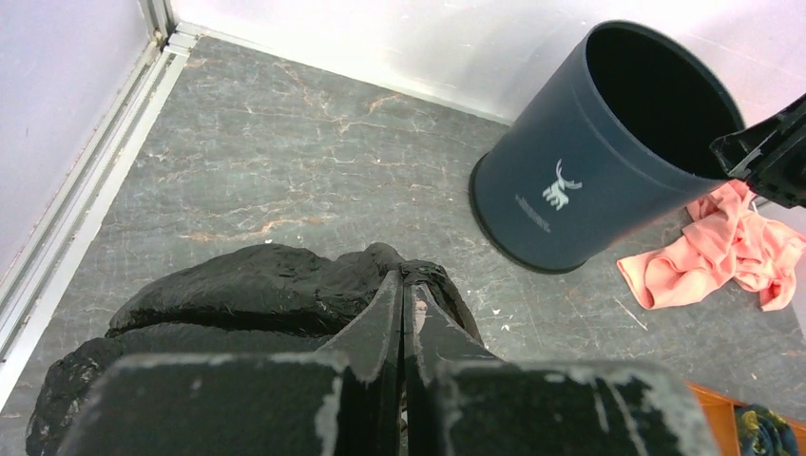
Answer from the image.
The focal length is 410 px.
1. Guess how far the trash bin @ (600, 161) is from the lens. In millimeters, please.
436 mm.
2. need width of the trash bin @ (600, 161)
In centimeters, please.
20.4 cm.
